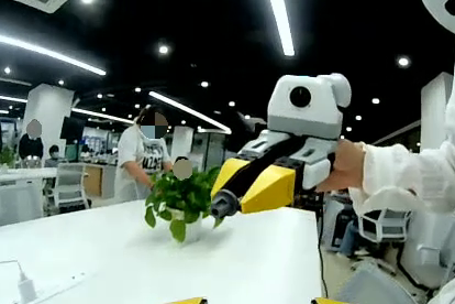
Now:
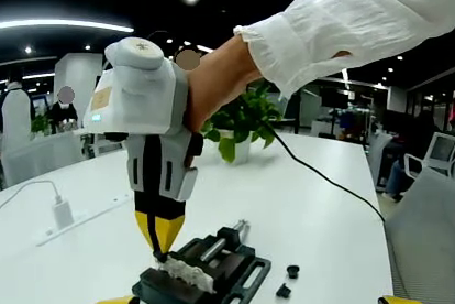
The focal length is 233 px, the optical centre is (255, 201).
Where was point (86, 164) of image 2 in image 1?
[46, 223]
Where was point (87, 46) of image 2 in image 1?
[61, 81]
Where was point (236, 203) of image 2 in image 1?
[184, 292]
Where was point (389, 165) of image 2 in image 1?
[344, 226]
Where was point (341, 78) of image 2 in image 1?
hidden
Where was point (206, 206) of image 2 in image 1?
[156, 294]
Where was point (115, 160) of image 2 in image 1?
[74, 223]
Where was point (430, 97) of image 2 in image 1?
hidden
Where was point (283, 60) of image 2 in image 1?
moved
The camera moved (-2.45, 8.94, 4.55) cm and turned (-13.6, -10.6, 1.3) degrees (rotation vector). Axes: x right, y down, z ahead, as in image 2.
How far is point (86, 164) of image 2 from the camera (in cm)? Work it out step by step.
In image 1: (46, 223)
Lens distortion: too large to triangulate
Depth ≈ 80.9 cm
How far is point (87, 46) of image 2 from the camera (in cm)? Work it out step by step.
In image 1: (61, 81)
Lens distortion: too large to triangulate
Depth ≈ 344.7 cm
